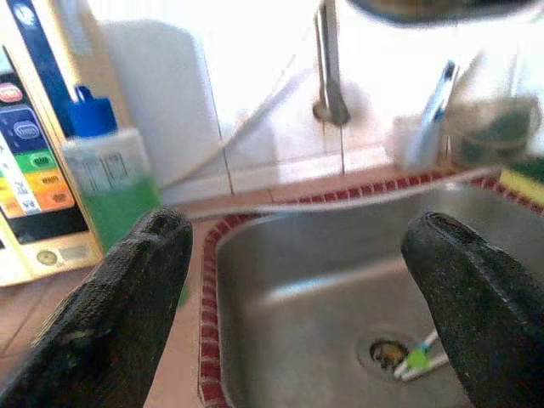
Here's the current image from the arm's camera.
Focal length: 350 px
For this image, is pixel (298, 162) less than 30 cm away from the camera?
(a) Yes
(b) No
b
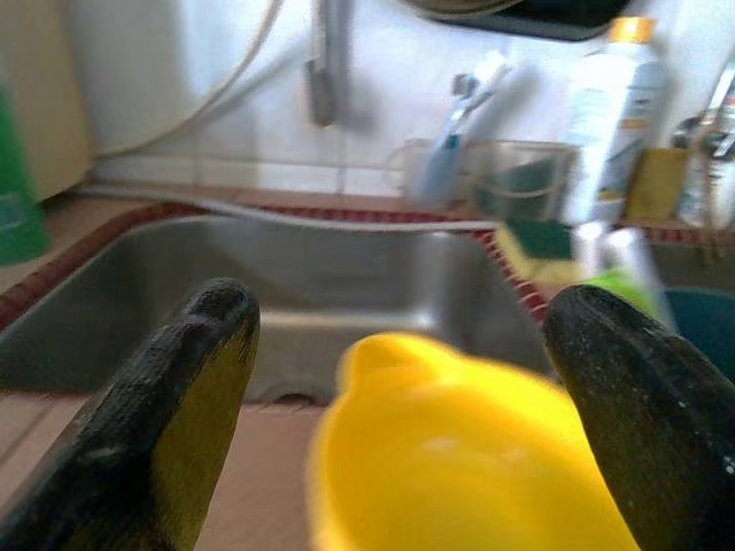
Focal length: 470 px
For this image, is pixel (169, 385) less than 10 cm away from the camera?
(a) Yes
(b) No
a
